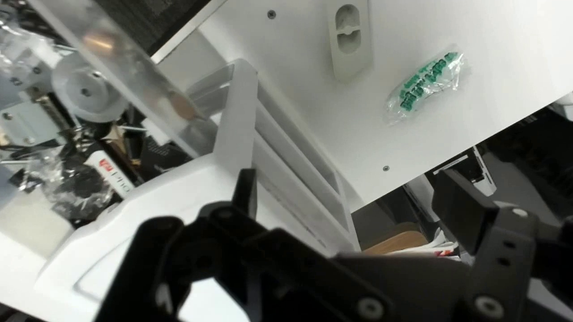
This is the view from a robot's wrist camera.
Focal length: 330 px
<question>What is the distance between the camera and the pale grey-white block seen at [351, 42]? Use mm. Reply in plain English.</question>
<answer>302 mm, roughly.</answer>
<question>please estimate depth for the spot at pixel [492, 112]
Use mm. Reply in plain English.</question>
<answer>Around 364 mm.</answer>
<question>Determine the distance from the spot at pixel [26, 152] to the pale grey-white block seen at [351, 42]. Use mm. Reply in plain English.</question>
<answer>Around 271 mm.</answer>
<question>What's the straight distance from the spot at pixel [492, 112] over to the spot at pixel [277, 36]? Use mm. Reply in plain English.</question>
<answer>Around 251 mm.</answer>
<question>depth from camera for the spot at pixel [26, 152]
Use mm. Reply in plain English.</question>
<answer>228 mm from the camera.</answer>
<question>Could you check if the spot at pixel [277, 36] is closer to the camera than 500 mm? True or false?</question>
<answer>true</answer>
